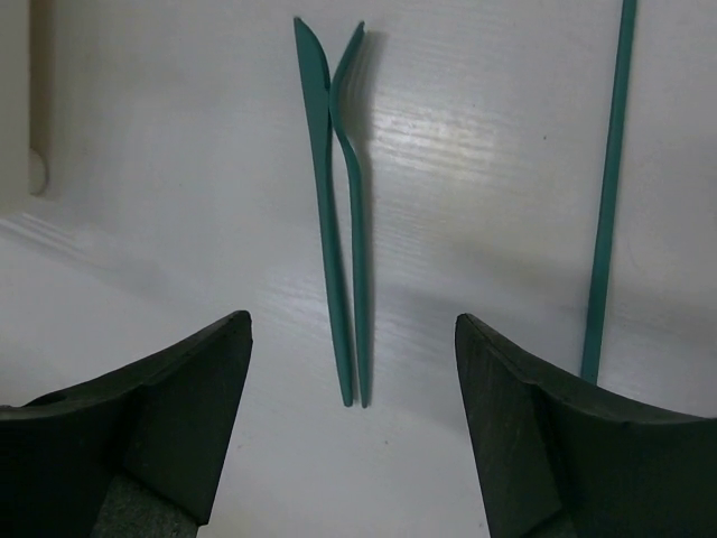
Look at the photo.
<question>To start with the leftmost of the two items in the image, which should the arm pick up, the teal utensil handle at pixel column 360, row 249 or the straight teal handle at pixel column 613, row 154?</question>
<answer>The teal utensil handle.</answer>
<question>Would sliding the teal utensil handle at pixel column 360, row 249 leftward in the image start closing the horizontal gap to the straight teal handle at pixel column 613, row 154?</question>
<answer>No.</answer>
